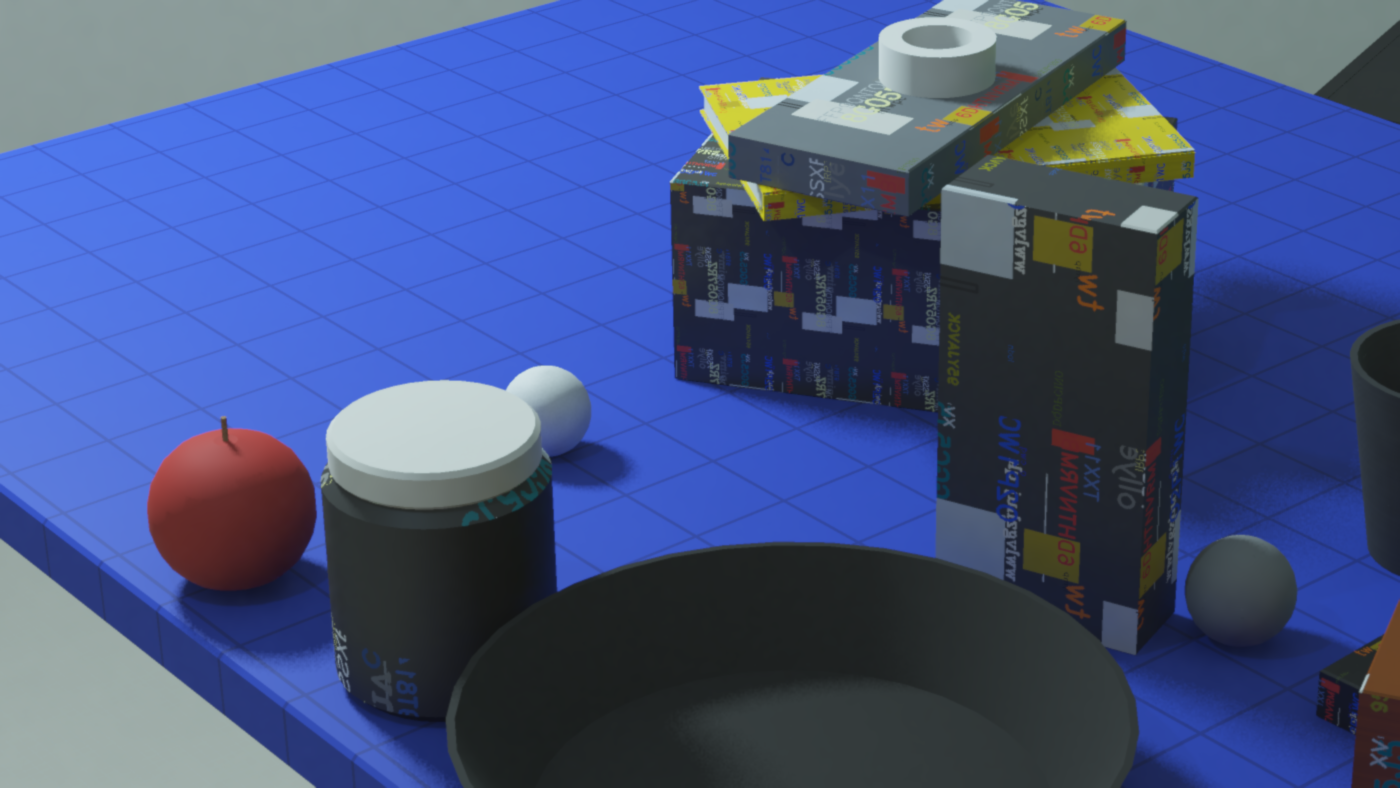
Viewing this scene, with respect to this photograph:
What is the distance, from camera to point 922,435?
1.362 m

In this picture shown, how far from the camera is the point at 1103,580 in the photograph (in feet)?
3.891

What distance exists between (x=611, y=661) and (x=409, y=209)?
1.625ft

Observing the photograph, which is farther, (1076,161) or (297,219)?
(297,219)

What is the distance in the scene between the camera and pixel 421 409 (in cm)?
115.8

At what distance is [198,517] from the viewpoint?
3.984 feet

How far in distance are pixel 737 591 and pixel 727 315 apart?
239mm

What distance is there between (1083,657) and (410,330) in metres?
0.464

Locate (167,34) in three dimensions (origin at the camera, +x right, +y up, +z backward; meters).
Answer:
(-0.660, 0.446, -3.850)

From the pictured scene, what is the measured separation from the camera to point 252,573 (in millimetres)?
1227

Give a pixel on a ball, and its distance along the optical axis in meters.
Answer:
(1240, 591), 1.172 meters

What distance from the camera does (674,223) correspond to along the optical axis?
1.381 m

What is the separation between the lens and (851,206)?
1.336 metres

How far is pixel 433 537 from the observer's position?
44.01 inches

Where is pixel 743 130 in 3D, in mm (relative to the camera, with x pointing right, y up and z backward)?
(19, 113, -1332)

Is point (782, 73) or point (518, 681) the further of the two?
point (782, 73)

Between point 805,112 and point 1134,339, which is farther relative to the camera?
point 805,112

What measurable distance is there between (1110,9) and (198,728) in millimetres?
1802

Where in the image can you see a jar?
(432, 536)
